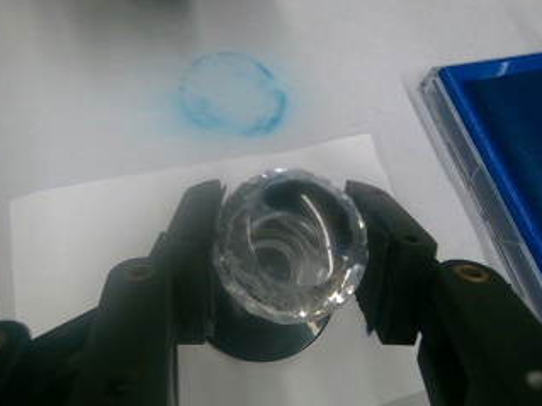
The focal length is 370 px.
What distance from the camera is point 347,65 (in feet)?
0.606

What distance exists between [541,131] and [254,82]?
0.132 meters

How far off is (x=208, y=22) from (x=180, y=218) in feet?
0.435

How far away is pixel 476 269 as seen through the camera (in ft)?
0.242

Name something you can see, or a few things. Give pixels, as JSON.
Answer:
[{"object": "faceted clear stamp", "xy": [287, 253]}]

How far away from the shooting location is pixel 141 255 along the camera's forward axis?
136 millimetres

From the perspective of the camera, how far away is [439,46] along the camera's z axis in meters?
0.200

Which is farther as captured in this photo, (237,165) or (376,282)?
(237,165)

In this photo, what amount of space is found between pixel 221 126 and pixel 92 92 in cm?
5.8

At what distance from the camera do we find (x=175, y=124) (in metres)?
0.157

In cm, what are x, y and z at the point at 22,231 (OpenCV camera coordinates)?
(-9.2, 1.1, 13.1)

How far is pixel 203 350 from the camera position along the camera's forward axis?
5.01 inches

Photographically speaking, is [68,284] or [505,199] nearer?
[68,284]

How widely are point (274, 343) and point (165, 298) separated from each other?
0.055 m

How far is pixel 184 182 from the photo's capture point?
0.149 meters

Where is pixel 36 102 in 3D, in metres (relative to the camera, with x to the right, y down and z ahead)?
(-0.099, -0.042, 0.150)

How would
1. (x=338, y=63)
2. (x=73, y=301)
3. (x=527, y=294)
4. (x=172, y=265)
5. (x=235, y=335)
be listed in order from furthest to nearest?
(x=338, y=63)
(x=527, y=294)
(x=73, y=301)
(x=235, y=335)
(x=172, y=265)

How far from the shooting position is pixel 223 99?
6.53 inches
